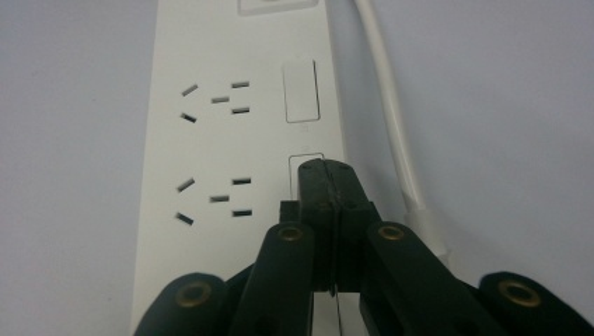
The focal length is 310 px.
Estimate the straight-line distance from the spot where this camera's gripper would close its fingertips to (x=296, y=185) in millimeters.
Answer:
11

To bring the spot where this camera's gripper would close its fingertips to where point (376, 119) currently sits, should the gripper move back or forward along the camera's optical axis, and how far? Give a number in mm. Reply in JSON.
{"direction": "forward", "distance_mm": 35}

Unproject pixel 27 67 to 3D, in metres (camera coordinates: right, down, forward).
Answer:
(-0.166, -0.062, 0.187)

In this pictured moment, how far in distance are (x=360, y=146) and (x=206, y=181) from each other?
0.072m

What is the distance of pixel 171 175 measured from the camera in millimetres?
127

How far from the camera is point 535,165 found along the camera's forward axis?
0.432 ft

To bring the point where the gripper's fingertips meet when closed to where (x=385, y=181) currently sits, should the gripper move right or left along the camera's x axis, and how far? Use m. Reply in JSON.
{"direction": "right", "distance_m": 0.032}

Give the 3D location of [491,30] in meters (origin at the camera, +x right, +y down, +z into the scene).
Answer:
(0.100, -0.070, 0.155)

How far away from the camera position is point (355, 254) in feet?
0.250

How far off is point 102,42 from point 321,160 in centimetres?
16.6

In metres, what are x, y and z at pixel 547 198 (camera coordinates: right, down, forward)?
(0.106, 0.013, 0.127)

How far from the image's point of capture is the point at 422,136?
14.2cm

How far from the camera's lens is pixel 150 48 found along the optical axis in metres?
0.179

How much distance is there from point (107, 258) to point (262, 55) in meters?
0.120

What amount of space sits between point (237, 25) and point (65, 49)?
123 millimetres

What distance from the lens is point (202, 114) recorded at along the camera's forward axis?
134 millimetres

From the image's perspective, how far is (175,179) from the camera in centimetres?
12.6

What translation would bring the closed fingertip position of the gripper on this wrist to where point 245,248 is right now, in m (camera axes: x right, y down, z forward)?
(-0.028, 0.024, 0.001)

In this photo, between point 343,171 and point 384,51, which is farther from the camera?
point 384,51

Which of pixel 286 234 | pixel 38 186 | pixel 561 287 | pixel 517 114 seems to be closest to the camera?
pixel 286 234

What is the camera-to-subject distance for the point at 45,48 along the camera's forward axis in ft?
0.622

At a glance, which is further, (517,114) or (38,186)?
(38,186)

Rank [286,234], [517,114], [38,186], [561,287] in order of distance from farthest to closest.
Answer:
1. [38,186]
2. [517,114]
3. [561,287]
4. [286,234]

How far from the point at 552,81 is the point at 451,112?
0.049 m

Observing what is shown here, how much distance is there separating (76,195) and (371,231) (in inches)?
6.14

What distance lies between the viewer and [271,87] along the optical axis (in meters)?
0.133

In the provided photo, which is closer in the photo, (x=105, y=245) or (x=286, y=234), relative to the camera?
(x=286, y=234)
